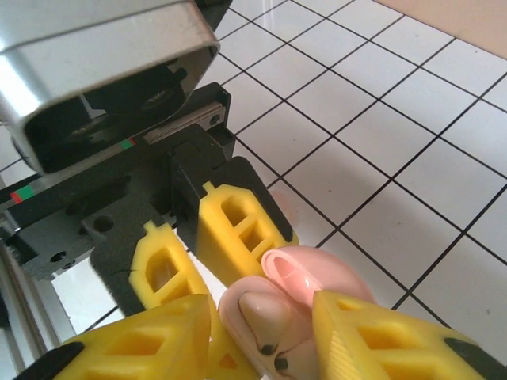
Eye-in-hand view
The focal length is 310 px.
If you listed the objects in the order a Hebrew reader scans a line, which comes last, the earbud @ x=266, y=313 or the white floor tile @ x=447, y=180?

the earbud

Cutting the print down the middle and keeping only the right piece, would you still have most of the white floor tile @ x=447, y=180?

yes

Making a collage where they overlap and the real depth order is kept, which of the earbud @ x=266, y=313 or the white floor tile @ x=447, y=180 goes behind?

the white floor tile

